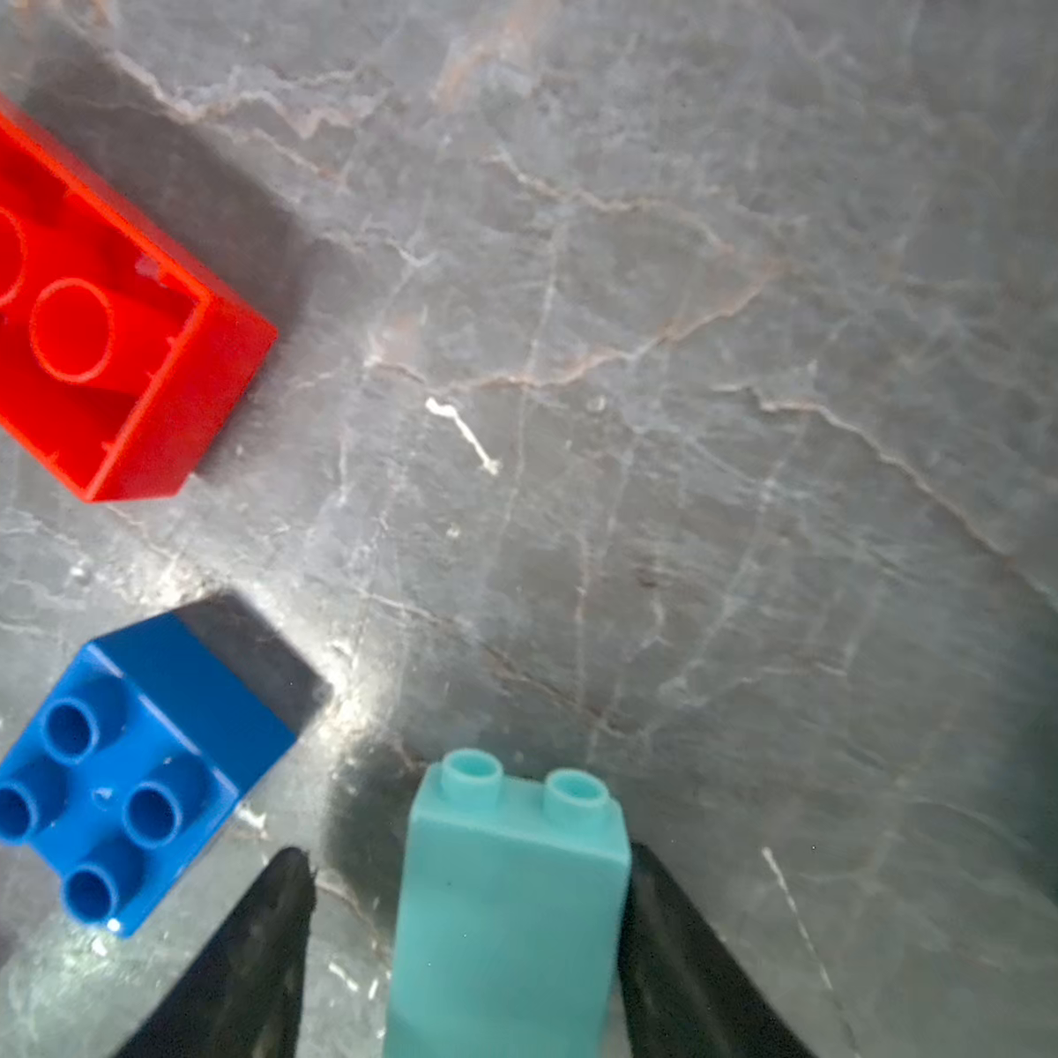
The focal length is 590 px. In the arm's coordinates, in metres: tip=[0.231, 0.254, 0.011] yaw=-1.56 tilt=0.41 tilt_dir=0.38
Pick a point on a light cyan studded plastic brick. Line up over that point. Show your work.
Light cyan studded plastic brick: at (510, 924)
Where the gripper would land: (468, 864)
Gap right in the image ≈ 0.008 m
Gap up in the image ≈ 0.000 m
Image right, in the arm's axes = (cos(yaw), sin(yaw)) = (cos(-1.56), sin(-1.56)) = (0.011, -1.000)
Image up, in the arm's axes = (-sin(yaw), cos(yaw)) = (1.000, 0.011)
Move = gap right · image right + gap up · image up = 0.008 · (0.011, -1.000) + 0.000 · (1.000, 0.011) = (0.000, -0.008) m
New position = tip + move = (0.231, 0.254) + (0.000, -0.008) = (0.231, 0.246) m
Distance to move = √(0.000² + (-0.008)²) = 0.008 m
Lined up before moving (within 0.02 m)? 0.008 < 0.02, so yes
